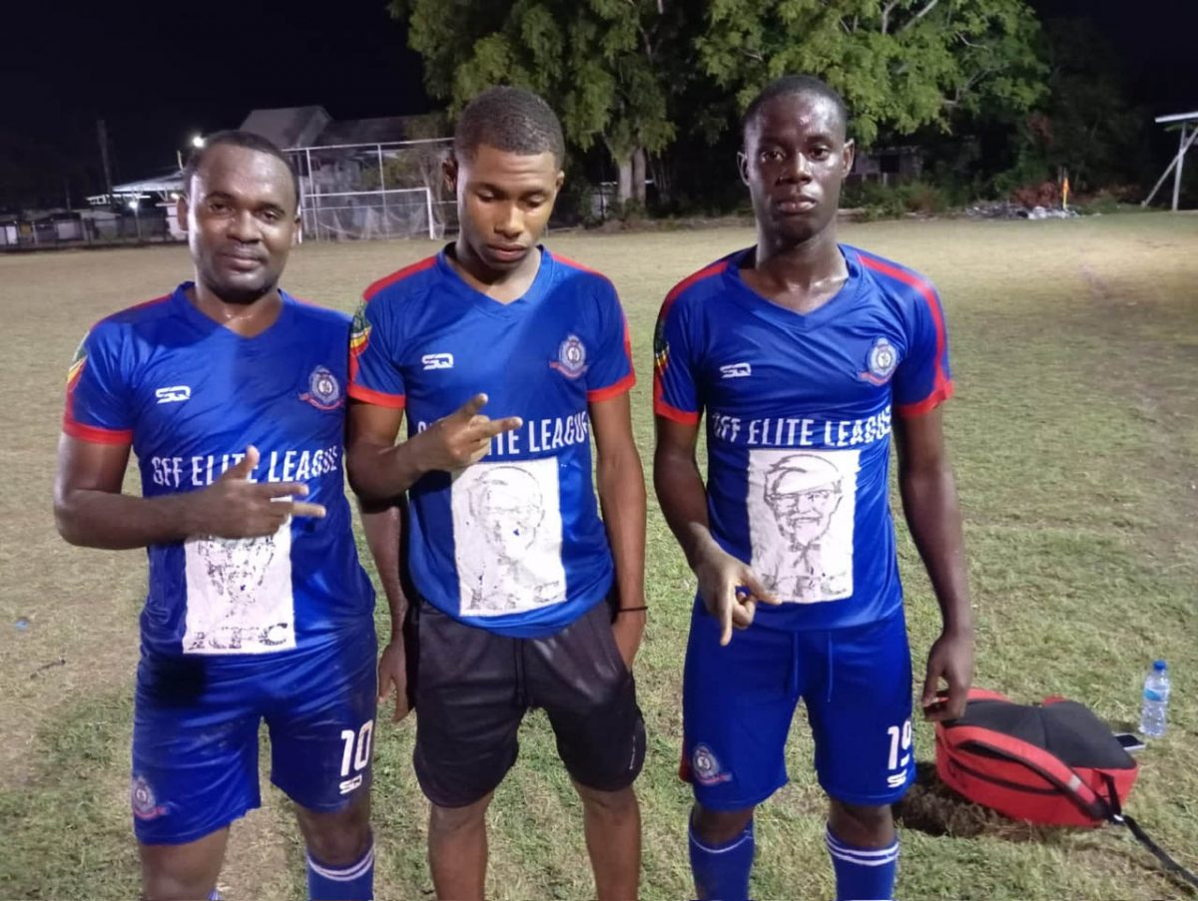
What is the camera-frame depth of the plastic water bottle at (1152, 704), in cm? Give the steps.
Edge pixels: (1160, 659), (1151, 739)
Physical span across the view: about 29.0 cm
Apparent span = sqrt((1160 - 1151)^2 + (739 - 659)^2) = 81 px
Focal length: about 980 px
Distance from the camera = focal length * physical span / apparent span = 980 * 29.0 / 81 = 350.9 cm
